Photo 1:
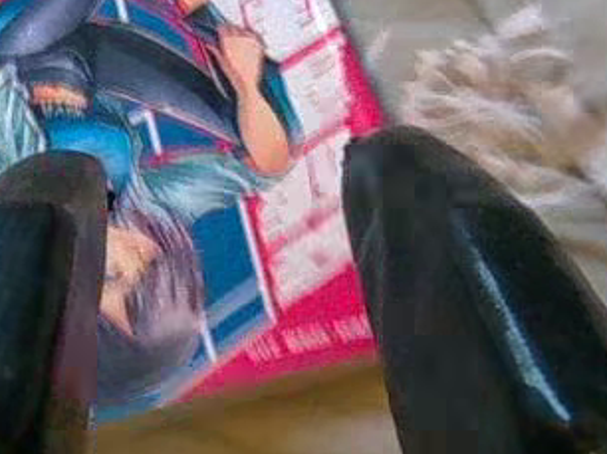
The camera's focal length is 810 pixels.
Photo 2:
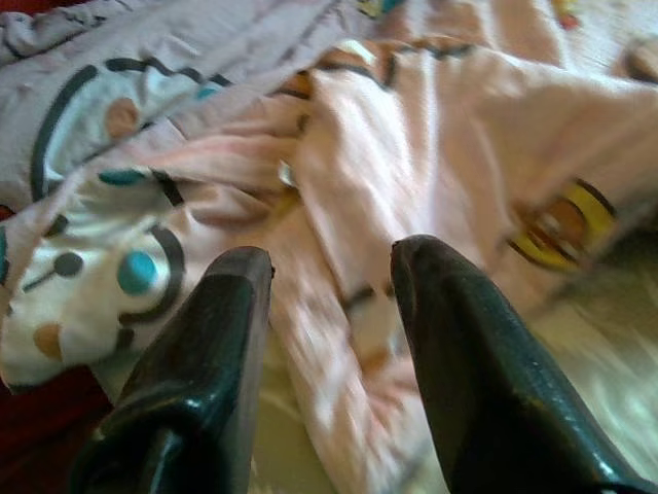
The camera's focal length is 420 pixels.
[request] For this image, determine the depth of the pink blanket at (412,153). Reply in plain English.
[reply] About 11.7 inches.
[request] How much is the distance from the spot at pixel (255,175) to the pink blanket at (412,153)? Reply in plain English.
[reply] About 4.5 inches, straight-line.
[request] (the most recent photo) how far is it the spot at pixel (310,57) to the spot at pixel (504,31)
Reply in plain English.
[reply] About 9.6 inches, straight-line.
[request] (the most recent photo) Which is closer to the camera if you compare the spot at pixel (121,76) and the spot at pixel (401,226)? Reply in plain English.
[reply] The closer one is the spot at pixel (401,226).
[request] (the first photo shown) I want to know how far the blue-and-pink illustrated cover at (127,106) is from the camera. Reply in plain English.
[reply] I'd estimate 9.9 inches.
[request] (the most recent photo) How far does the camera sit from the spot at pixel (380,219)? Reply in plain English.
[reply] Somewhere near 9.9 inches.
